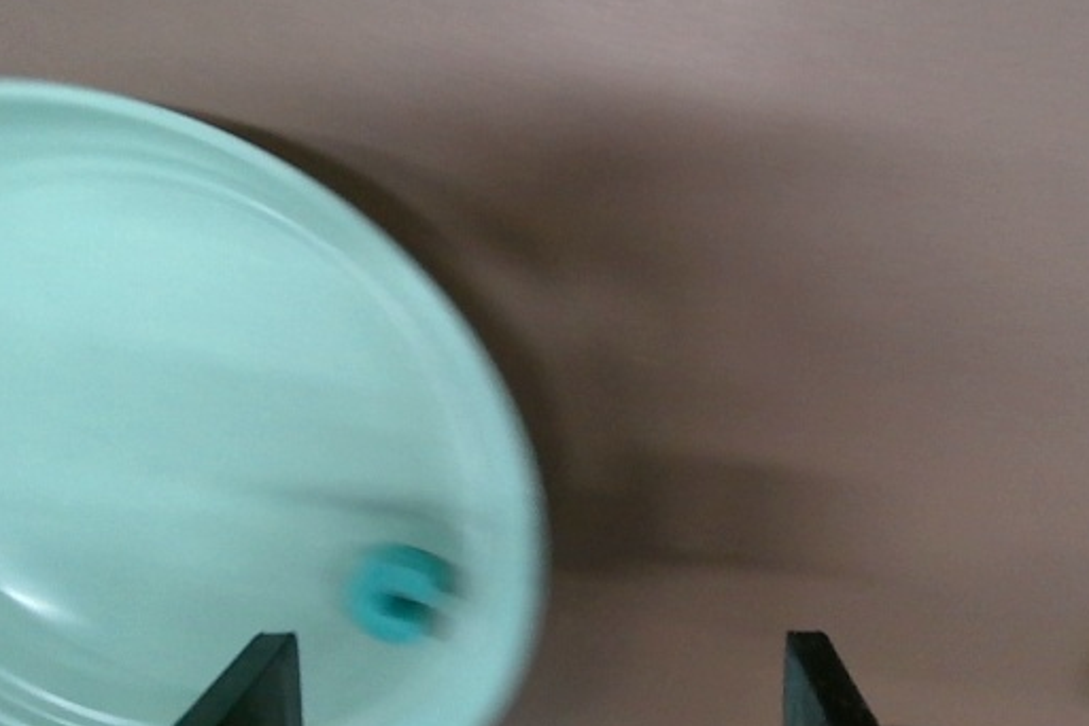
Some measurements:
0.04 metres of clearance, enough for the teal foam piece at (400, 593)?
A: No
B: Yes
B
